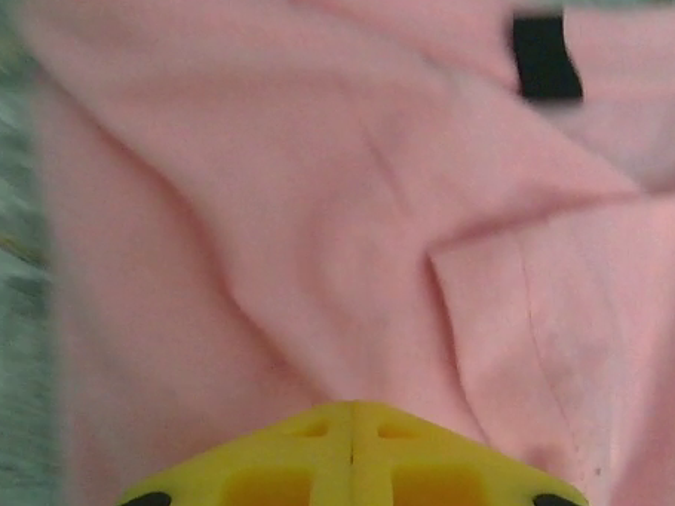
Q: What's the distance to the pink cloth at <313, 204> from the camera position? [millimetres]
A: Roughly 110 millimetres.
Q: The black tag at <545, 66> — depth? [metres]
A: Roughly 0.134 metres.
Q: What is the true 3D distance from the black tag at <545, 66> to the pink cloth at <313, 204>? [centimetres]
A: Roughly 6.6 centimetres.
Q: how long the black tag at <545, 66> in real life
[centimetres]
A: Roughly 2.0 centimetres.
